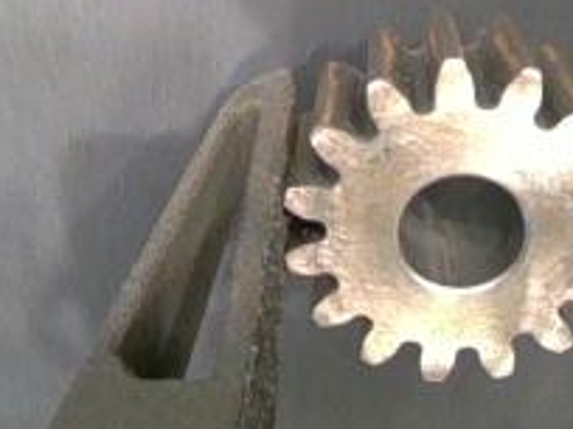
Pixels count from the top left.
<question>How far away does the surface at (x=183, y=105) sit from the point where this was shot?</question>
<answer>145 mm</answer>
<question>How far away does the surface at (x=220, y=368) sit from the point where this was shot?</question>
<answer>76 mm</answer>
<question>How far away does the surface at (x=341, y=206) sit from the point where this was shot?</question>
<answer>106 mm</answer>
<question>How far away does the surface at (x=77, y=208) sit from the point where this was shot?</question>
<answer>154 mm</answer>
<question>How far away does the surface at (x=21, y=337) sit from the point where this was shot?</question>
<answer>165 mm</answer>
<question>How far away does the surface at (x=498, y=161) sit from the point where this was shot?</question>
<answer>102 mm</answer>
